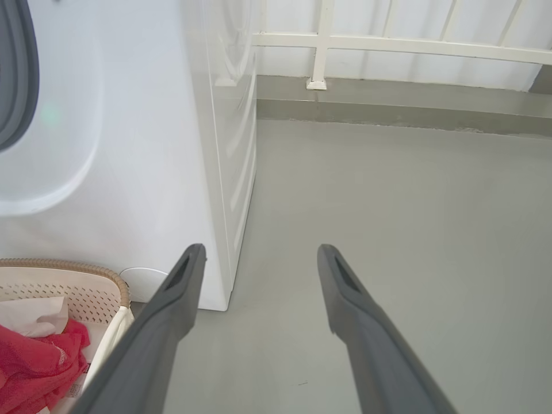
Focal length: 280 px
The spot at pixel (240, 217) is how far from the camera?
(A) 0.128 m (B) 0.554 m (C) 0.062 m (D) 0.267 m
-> B
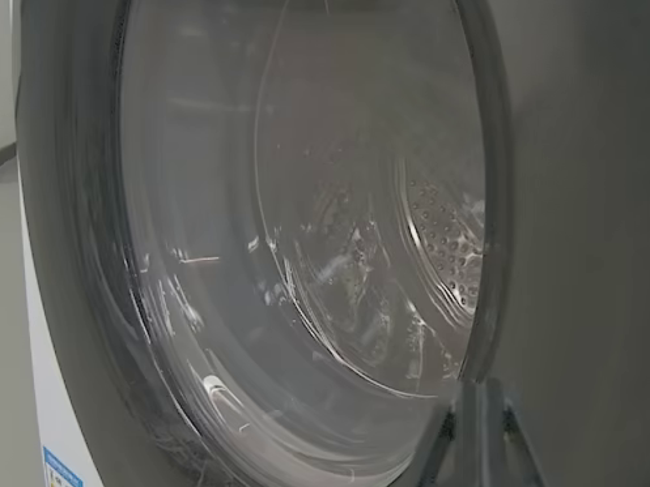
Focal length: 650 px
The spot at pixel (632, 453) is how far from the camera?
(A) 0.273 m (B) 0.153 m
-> B
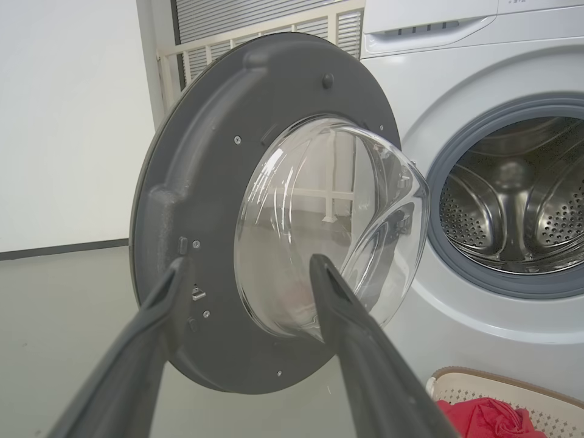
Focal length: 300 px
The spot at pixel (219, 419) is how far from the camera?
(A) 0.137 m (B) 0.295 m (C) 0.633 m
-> C
